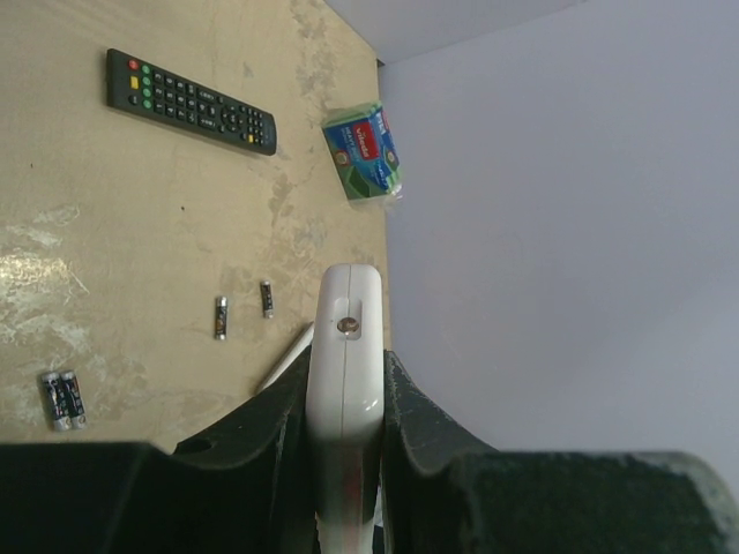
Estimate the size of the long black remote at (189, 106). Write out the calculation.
Physical size ≈ 18.1 cm
Opposite edges: (107, 76), (276, 138)
Size in the image = √((276 − 107)² + (138 − 76)²) = 180 px
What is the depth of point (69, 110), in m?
0.335
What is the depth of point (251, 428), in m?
0.080
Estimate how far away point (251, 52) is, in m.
0.516
